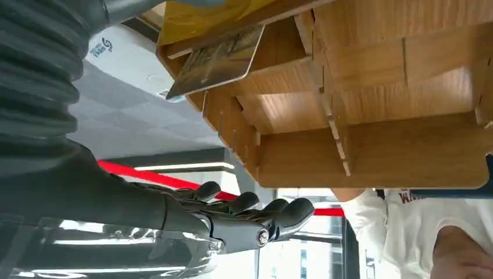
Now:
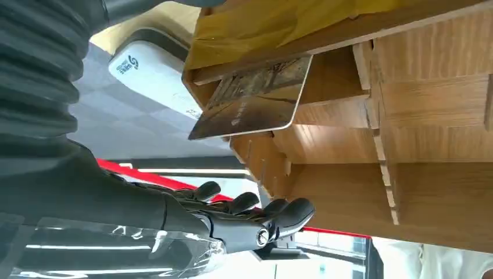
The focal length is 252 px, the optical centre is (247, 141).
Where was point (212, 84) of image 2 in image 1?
[183, 57]
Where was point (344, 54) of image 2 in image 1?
[291, 25]
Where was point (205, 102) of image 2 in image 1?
[178, 71]
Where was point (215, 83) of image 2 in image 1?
[186, 56]
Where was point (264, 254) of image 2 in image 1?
hidden
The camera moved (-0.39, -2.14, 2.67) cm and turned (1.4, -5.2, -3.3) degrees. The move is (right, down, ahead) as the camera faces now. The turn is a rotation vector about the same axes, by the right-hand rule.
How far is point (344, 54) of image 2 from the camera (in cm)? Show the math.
Match in image 1: (291, 25)
Lens distortion: small
Without the rotation = (291, 25) rotated by (-1.4, 5.2, 3.3) degrees = (321, 33)
Disparity in x = 321 - 344 = -23 px
Pixels from centre = 321 - 247 = 74 px
Depth = (focal length * move right - pixels from centre * move ahead) / disparity = (252 * (-0.39) - 74 * 2.67) / (-23) = (-98.28 - 197.58) / (-23) = -295.86 / (-23) = 12.9 cm
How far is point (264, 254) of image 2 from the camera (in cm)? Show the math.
Match in image 1: hidden, so can't triangulate
Depth ≈ 116.3 cm
